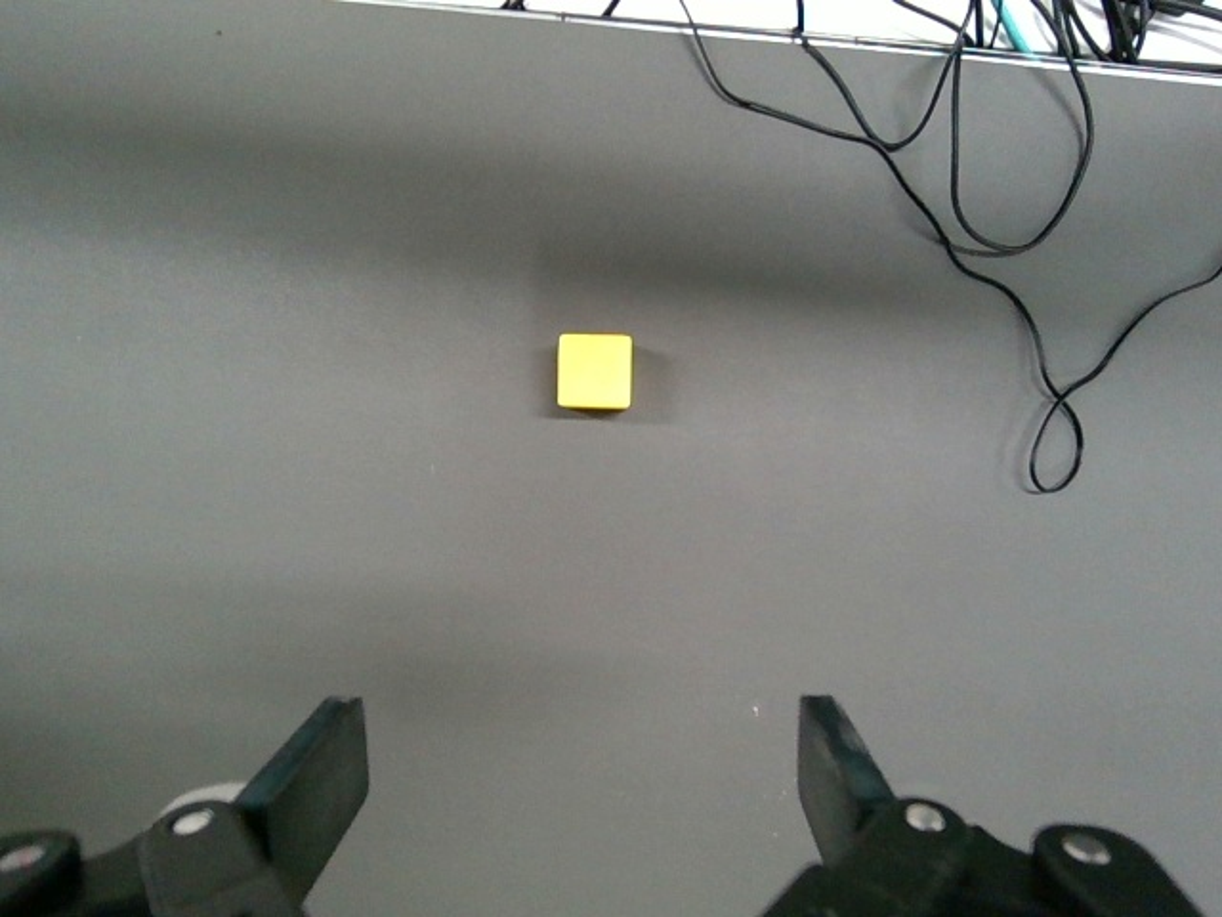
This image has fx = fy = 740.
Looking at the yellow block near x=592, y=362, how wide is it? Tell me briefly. The real-world width of the yellow block near x=592, y=362 is close to 5.0 cm.
